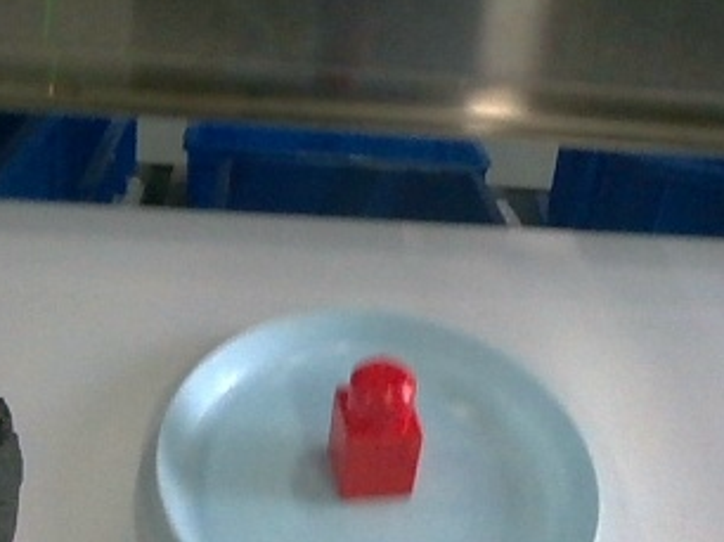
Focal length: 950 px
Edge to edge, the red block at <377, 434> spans 36 mm.
